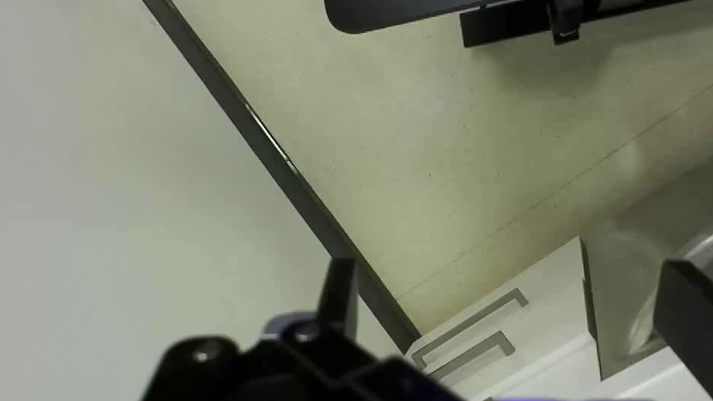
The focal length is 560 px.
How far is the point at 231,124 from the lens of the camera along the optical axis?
1.317 meters

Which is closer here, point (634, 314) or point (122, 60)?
point (634, 314)

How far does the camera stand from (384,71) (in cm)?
123.9

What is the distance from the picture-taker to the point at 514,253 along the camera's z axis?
1.227 metres

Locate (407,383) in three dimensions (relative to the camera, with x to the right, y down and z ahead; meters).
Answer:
(0.008, 0.030, 0.091)

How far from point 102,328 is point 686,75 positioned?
110.4 centimetres

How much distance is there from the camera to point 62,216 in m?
0.791

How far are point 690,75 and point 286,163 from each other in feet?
2.913

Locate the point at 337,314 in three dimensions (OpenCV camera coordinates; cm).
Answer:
(-0.4, 2.6, 12.7)

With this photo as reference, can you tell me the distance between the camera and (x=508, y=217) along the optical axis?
1.218 m

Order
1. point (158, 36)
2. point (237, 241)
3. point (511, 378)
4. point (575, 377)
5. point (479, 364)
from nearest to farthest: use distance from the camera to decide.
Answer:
point (575, 377) → point (511, 378) → point (479, 364) → point (237, 241) → point (158, 36)

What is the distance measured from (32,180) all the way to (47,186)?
19mm

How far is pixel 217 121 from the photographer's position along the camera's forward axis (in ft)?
4.144

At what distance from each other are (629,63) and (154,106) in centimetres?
93.4

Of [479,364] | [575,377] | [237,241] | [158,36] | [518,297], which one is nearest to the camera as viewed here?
[575,377]

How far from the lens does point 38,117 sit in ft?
2.831

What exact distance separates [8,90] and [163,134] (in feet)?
0.898

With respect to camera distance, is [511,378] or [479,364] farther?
[479,364]

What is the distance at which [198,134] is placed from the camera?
117.4 centimetres

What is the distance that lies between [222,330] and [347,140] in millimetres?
574

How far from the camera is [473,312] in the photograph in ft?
3.498

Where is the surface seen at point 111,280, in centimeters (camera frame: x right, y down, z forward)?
(-33.3, 11.1, 79.0)

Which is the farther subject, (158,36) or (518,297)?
(158,36)
